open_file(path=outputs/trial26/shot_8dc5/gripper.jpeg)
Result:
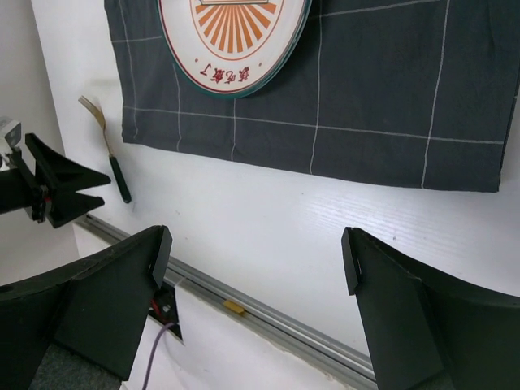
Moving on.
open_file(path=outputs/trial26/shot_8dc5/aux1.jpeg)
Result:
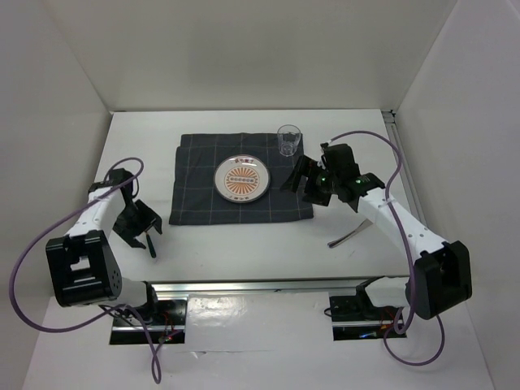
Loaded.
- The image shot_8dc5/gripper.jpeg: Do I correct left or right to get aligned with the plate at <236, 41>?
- Should be left.
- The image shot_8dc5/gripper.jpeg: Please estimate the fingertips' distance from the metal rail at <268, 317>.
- Distance is 12 in.
